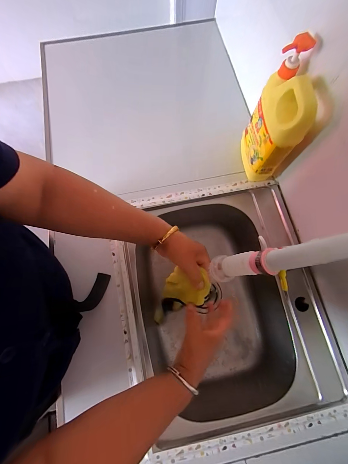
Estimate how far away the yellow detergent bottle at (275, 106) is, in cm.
44.1
